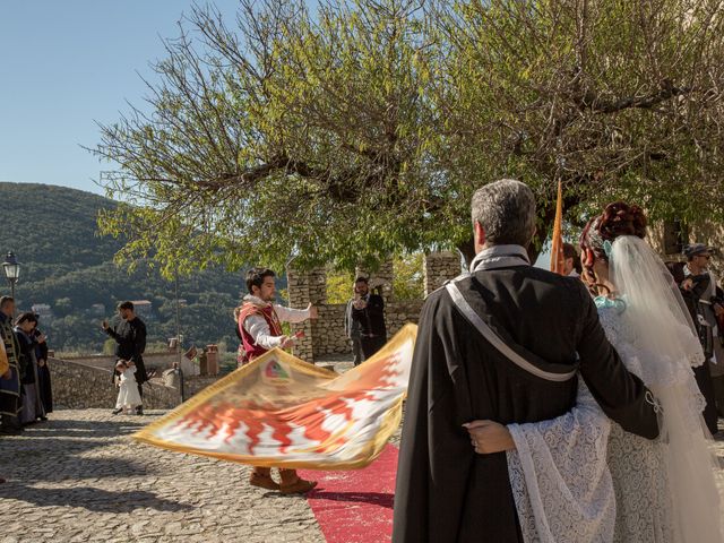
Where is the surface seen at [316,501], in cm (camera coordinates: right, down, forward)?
(-38, 192, 682)

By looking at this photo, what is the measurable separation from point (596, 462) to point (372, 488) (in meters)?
4.60

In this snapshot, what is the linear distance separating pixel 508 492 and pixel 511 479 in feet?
0.17

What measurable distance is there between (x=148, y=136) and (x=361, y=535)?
11018 mm

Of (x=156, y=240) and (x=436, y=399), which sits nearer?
(x=436, y=399)

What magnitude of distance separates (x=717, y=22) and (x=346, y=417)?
9.11m

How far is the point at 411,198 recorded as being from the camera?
1276 cm

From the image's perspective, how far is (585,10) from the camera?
983cm

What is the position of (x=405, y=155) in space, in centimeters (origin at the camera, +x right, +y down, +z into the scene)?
(67, -178, 1255)

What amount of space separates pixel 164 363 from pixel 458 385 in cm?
5579

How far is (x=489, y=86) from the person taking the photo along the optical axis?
11070 millimetres

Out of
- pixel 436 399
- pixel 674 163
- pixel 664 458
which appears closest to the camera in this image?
pixel 436 399

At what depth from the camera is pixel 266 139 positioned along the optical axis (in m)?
13.8

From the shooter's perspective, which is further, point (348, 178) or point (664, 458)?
point (348, 178)

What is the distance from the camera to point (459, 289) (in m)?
2.76

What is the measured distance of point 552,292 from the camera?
2717mm

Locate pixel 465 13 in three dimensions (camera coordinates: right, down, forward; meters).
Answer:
(1.54, -3.84, 12.16)

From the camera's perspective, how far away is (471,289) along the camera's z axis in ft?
9.00

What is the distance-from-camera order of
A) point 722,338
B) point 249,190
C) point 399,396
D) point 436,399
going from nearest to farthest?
1. point 436,399
2. point 399,396
3. point 722,338
4. point 249,190

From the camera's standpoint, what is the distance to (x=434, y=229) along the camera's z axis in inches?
522

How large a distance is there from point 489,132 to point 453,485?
357 inches

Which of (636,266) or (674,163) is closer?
(636,266)

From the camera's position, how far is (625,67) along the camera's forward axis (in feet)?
37.0
